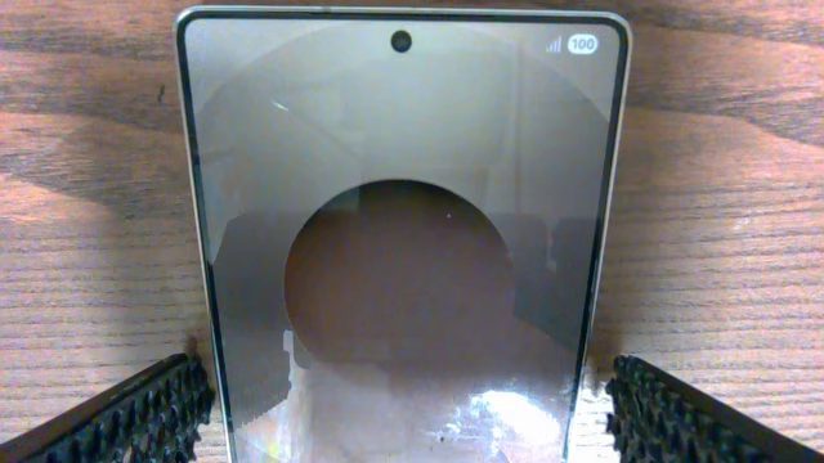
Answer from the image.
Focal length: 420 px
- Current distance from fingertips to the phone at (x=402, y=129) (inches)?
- I'd put it at 2.2 inches.
